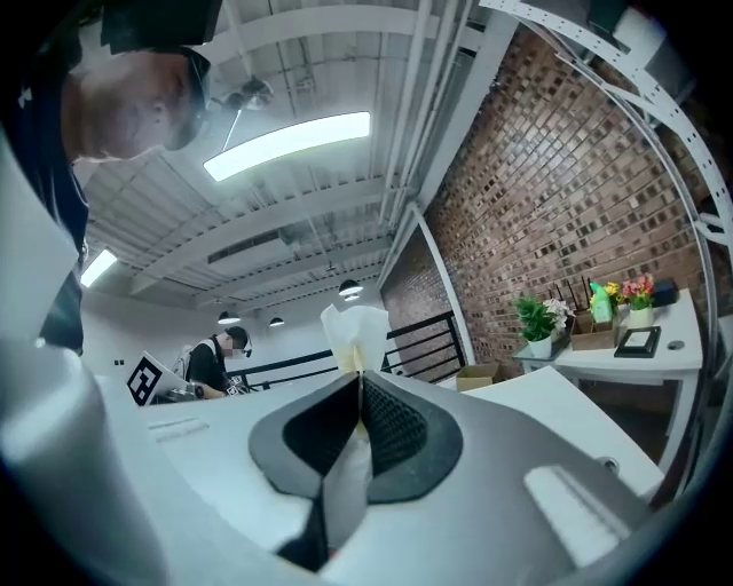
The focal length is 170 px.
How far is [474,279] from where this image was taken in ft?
5.339

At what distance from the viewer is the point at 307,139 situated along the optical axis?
2.993ft

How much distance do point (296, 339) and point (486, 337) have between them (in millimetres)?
5185

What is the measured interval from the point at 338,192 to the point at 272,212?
0.871 meters

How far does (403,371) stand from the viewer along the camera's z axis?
6.056m

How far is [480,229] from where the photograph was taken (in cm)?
136.0

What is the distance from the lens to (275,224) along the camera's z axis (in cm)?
194.6

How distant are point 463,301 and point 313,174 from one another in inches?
93.17

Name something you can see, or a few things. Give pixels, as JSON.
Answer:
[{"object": "tissue", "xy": [356, 330]}]

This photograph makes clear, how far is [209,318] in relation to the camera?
13.457 ft

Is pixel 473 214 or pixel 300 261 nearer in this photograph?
pixel 473 214

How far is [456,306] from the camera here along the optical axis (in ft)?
6.097

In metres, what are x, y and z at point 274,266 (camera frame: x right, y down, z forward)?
(-1.946, -0.445, 3.569)

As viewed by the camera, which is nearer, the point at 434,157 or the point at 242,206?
the point at 434,157

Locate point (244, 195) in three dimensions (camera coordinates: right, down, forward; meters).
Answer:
(-1.406, -1.089, 1.688)

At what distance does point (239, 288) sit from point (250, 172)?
2890 millimetres

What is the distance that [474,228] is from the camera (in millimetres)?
1425
